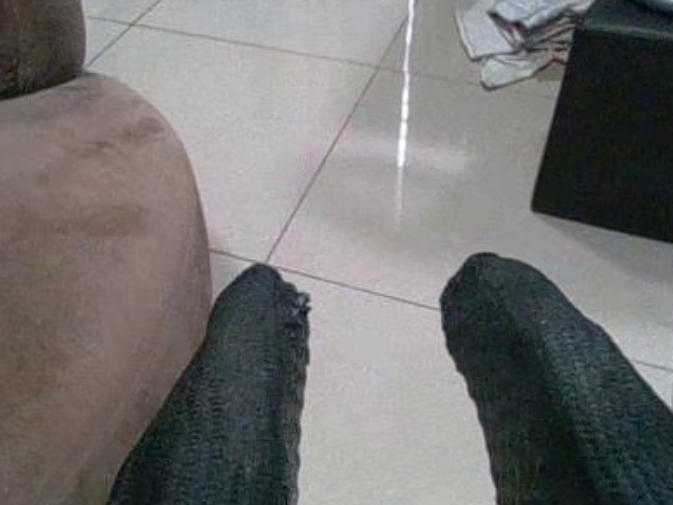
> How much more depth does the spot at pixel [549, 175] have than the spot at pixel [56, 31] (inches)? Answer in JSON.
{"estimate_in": 15.0}
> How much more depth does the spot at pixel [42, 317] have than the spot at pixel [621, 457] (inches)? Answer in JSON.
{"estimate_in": 16.1}
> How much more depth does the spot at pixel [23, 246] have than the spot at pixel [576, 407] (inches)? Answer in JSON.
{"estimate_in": 17.3}
